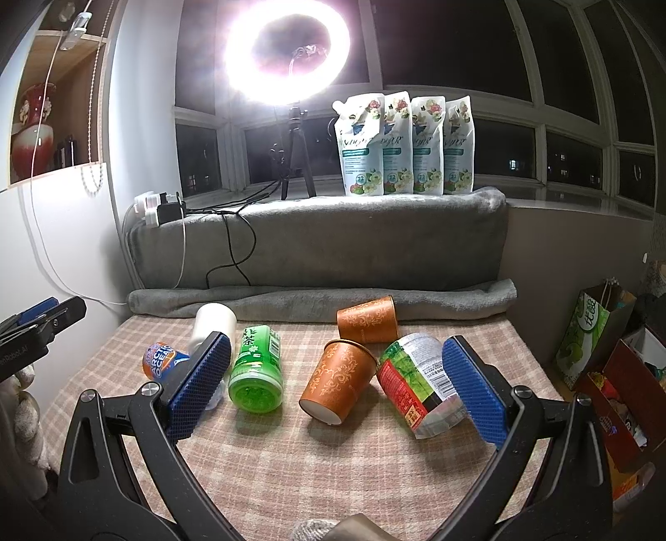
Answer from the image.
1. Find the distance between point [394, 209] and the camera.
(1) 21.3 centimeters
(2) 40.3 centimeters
2
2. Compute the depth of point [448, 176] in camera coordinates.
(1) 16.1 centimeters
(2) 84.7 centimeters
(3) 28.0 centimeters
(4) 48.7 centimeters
4
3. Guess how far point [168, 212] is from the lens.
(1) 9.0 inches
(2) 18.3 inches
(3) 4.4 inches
2
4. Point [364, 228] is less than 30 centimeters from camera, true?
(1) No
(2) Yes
1
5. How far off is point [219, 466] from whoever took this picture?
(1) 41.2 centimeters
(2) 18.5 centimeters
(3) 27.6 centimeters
2
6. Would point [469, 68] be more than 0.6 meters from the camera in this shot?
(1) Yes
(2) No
1
